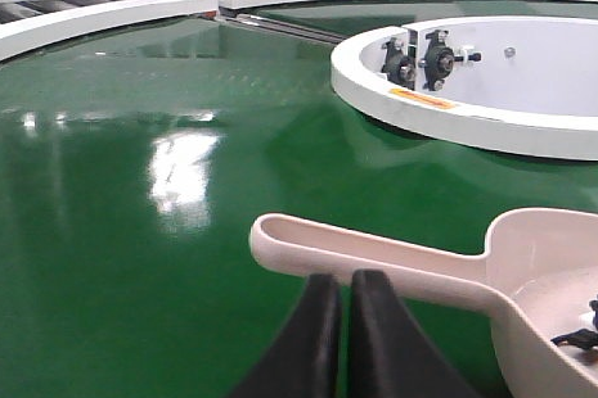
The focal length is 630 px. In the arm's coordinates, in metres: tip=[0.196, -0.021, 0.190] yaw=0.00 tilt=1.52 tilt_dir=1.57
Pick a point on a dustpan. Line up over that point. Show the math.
Dustpan: at (543, 357)
Spot straight below the gripper: (347, 397)
Gap right in the picture ≈ 0.087 m
Gap up in the picture ≈ 0.116 m
Picture right, in the arm's axes = (cos(yaw), sin(yaw)) = (cos(0.00), sin(0.00)) = (1.000, 0.000)
Picture up, in the arm's axes = (-sin(yaw), cos(yaw)) = (0.000, 1.000)
Move = gap right · picture right + gap up · picture up = 0.087 · (1.000, 0.000) + 0.116 · (0.000, 1.000) = (0.087, 0.116) m
Goal = tip + move = (0.196, -0.021) + (0.087, 0.116) = (0.283, 0.095) m
Length of the move = √(0.087² + 0.116²) = 0.145 m
Lined up to begin with (within 0.02 m)? 0.145 ≥ 0.02, so no
